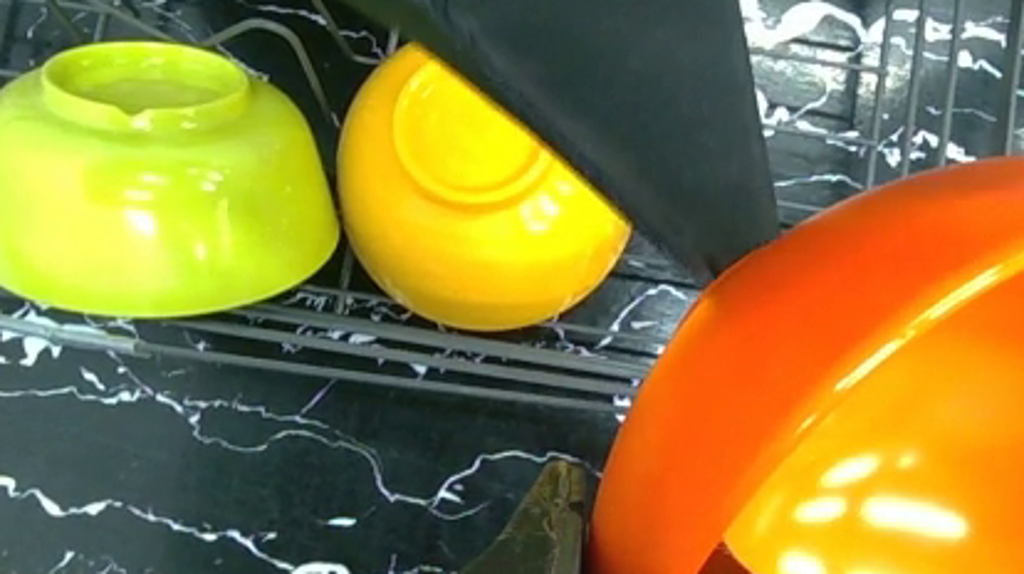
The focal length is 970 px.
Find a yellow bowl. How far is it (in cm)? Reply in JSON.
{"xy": [471, 221], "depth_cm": 31.1}
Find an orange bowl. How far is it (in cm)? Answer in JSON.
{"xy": [980, 414], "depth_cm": 16.7}
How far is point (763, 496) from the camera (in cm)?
16.2
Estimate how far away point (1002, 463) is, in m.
0.17
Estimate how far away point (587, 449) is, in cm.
38.0
